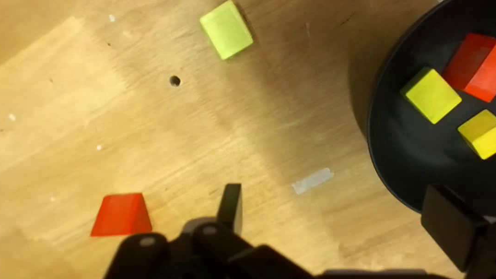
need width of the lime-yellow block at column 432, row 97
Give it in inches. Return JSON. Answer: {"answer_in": 1.5}
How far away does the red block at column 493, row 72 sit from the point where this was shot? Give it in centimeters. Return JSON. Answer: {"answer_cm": 24.9}
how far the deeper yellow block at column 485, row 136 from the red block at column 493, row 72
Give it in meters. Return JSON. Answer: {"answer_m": 0.056}
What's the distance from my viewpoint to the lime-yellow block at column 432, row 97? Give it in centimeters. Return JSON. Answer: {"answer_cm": 26.8}
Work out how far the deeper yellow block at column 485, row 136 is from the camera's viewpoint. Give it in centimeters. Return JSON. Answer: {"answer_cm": 28.0}
